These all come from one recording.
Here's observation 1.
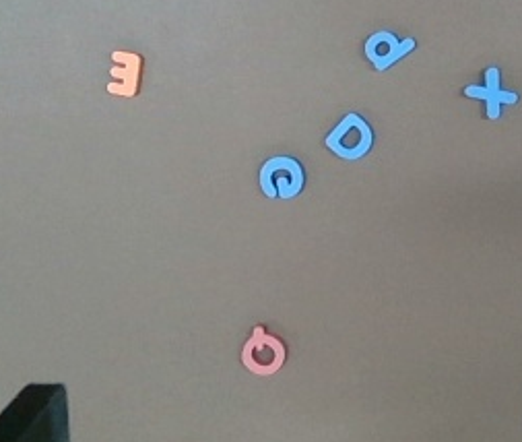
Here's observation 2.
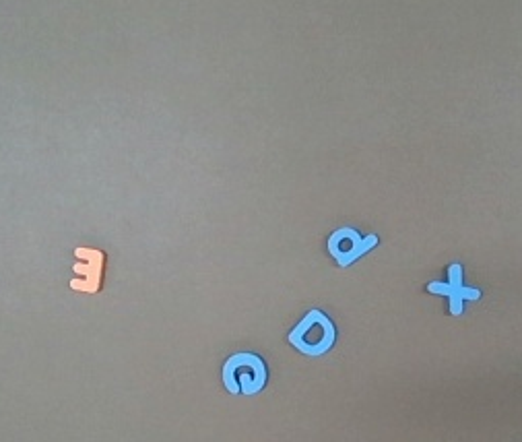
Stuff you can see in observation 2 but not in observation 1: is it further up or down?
up

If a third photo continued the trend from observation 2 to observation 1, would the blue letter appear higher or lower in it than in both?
higher

